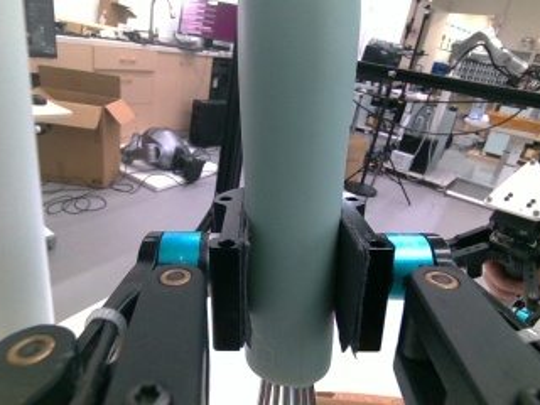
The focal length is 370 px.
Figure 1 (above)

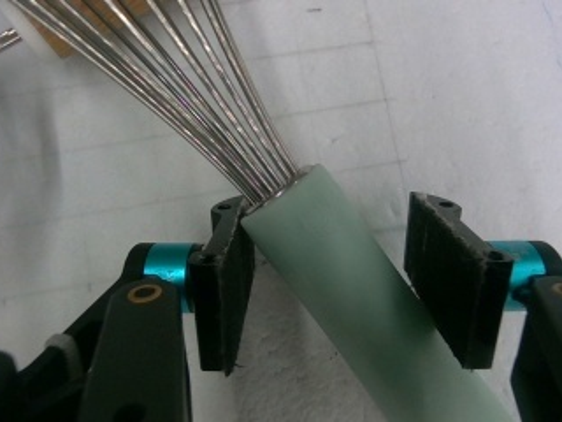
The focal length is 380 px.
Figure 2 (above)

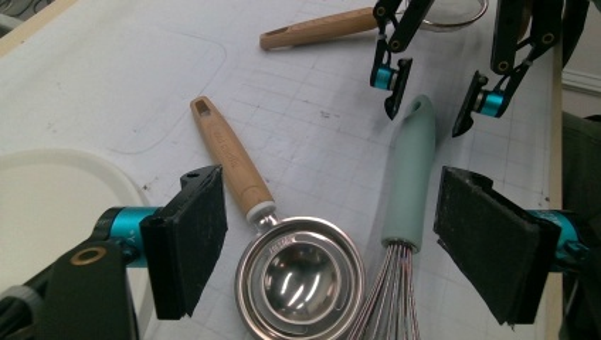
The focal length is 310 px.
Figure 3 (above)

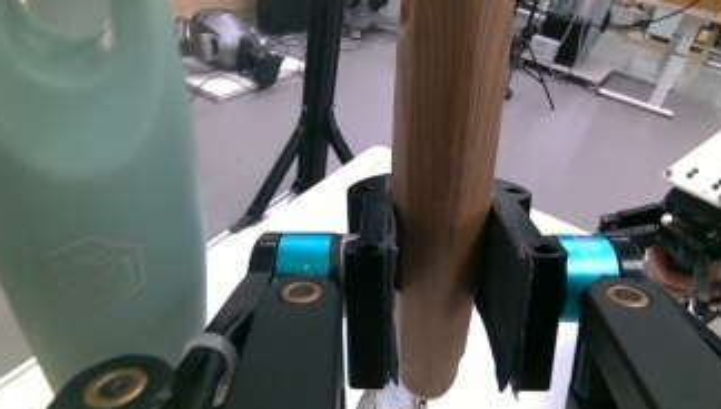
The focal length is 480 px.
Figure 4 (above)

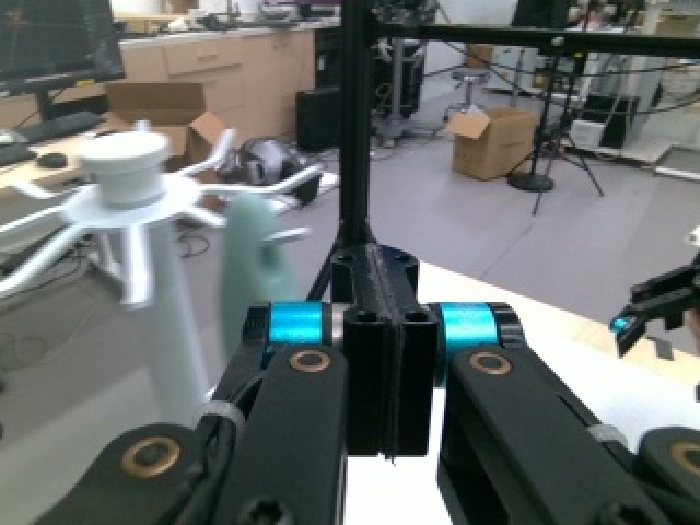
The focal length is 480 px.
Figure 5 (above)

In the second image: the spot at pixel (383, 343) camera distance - 0.07 metres
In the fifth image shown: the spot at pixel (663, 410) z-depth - 0.62 metres
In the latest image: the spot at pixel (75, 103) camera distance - 2.21 metres
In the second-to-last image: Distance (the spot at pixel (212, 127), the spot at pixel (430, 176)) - 2.21 metres
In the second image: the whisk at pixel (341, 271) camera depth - 0.08 metres
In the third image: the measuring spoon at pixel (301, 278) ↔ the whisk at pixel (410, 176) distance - 0.09 metres
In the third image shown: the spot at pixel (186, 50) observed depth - 0.30 metres
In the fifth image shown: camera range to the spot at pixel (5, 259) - 2.10 metres
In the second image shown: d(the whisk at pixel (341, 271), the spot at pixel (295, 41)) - 0.08 metres
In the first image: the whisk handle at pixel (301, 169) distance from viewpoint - 0.08 metres
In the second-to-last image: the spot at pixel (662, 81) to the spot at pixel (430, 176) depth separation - 3.16 metres
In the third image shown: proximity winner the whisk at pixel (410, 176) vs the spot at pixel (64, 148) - the whisk at pixel (410, 176)
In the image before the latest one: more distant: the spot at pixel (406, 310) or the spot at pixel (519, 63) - the spot at pixel (519, 63)
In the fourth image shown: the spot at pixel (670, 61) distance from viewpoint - 3.17 metres
